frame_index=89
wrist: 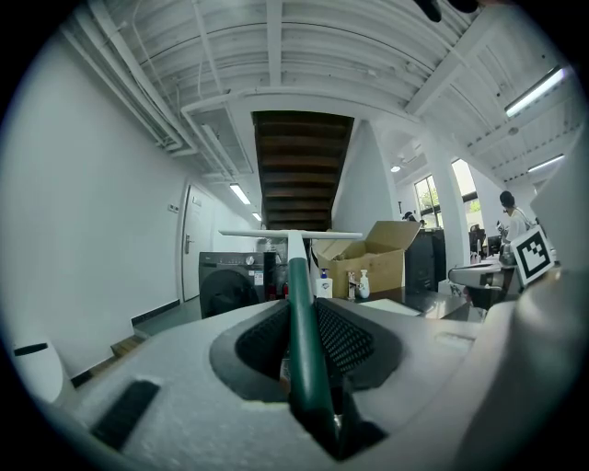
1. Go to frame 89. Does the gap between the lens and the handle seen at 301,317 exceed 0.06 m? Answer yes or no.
yes
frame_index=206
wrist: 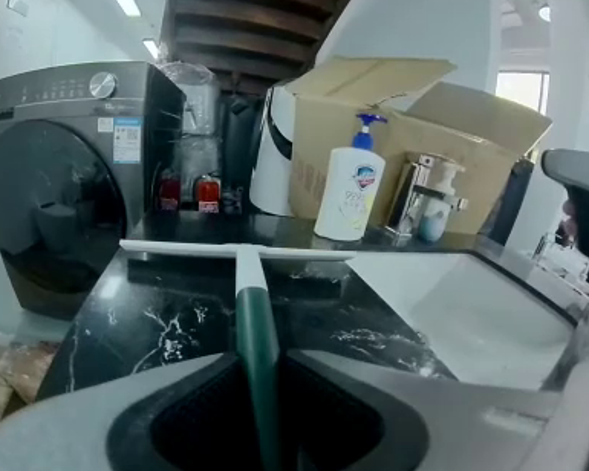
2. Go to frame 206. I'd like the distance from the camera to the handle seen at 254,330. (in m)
0.11
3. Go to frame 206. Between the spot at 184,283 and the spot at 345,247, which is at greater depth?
spot at 345,247
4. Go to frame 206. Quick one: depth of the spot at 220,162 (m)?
1.37
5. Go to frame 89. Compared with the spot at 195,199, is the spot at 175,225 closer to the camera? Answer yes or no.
yes
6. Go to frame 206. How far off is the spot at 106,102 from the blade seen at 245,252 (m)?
0.55
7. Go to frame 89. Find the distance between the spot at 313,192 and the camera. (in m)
2.28
